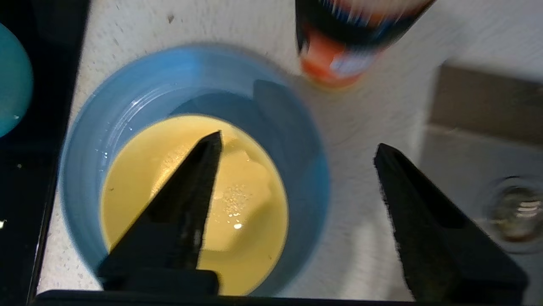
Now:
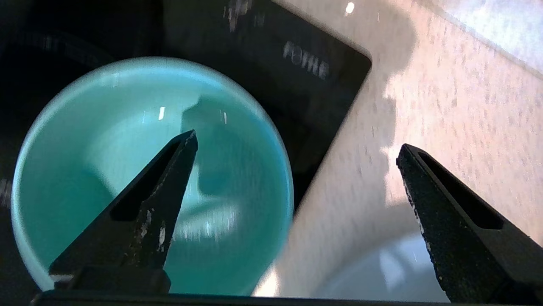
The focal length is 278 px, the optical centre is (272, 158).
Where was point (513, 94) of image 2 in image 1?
out of view
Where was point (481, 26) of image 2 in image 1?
out of view
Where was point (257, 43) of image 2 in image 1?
out of view
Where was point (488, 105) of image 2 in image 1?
out of view
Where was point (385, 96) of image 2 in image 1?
out of view
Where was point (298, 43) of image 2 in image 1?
out of view
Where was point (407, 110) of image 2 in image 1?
out of view
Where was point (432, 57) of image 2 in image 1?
out of view
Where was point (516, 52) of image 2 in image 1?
out of view
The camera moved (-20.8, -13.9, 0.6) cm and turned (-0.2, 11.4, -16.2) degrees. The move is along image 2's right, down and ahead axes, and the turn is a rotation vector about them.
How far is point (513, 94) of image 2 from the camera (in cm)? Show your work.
Match in image 1: out of view, so can't triangulate
Depth ~ 19.4 cm
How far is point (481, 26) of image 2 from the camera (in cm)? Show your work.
Match in image 1: out of view, so can't triangulate
Depth ~ 18.9 cm
